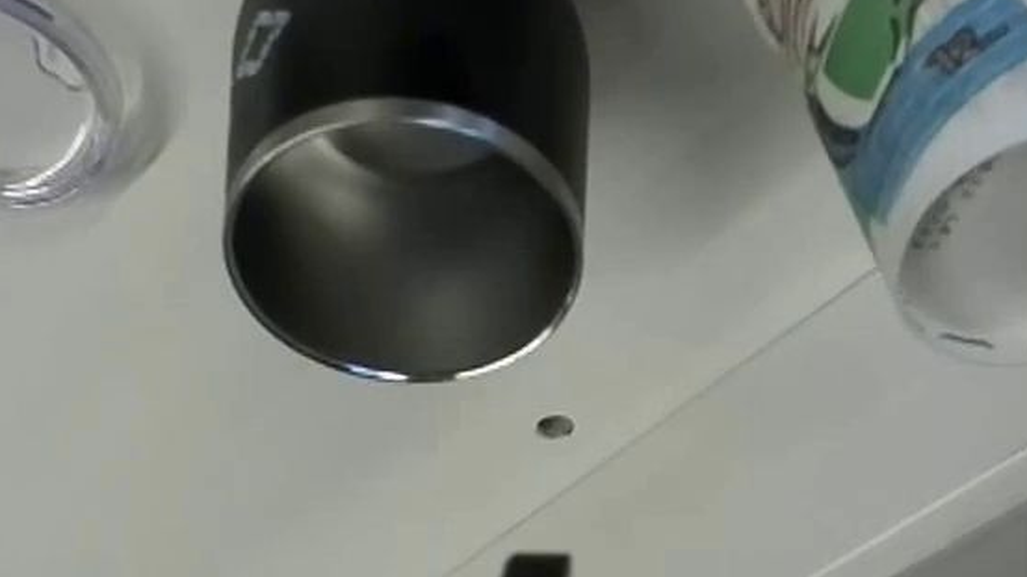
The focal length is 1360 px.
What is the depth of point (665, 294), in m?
0.483
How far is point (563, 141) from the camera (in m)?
0.319
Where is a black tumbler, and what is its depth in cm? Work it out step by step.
Pixel: (413, 58)
Endpoints: (231, 124), (586, 138)
Size in pixels = √((586 - 231)² + (138 - 124)²) = 355 px
True size ≈ 8.0 cm
Distance = focal length × true size / size in pixels = 1360 × 8.0 / 355 = 30.6 cm
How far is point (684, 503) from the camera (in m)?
0.515
